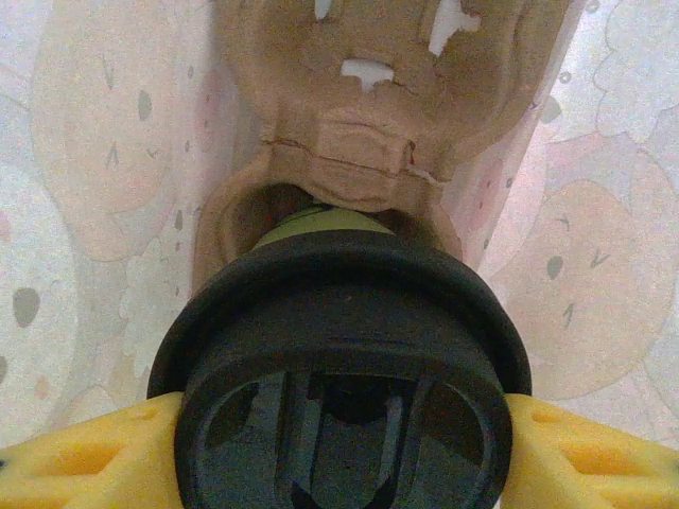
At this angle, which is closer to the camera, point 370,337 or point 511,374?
point 370,337

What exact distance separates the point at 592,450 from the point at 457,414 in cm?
2.2

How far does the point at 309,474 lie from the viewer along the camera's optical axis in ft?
0.272

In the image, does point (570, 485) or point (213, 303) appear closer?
point (570, 485)

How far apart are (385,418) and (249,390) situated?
0.086 feet

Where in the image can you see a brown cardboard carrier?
(351, 137)

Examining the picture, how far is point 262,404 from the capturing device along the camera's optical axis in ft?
0.250

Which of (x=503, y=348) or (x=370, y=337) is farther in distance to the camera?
(x=503, y=348)

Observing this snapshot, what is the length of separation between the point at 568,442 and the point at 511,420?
12mm

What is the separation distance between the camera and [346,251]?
0.086 meters

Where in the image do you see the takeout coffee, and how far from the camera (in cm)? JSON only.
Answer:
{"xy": [341, 371], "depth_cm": 7.0}

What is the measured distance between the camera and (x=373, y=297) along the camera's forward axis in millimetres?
82

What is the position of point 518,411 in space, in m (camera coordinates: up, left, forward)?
(-0.030, -0.035, 0.082)

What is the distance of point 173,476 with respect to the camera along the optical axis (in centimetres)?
8.3

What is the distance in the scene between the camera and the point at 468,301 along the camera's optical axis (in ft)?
0.295

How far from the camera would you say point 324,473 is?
8.3 centimetres

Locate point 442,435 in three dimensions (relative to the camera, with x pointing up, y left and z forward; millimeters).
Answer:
(-34, -20, 80)

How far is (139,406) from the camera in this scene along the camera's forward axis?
0.083 m
